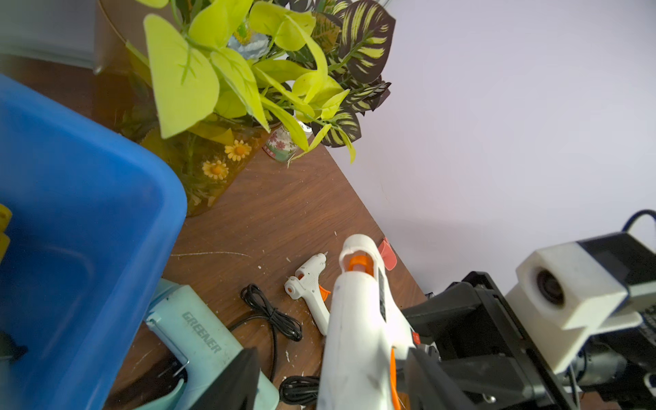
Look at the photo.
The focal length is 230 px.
Query: From the tips of the fingers, how far is it to the blue storage box @ (94, 198)?
[1] 97 mm
[2] 422 mm
[3] 202 mm
[4] 881 mm
Result: 3
Query: teleop check: sideways distance from claw to the white glue gun @ (301, 286)?
[1] right by 40 mm
[2] left by 40 mm
Result: 2
Query: What advance is still needed to bring the fingertips level with the white glue gun @ (301, 286)?
[1] 24 mm
[2] 210 mm
[3] 102 mm
[4] 50 mm
Result: 2
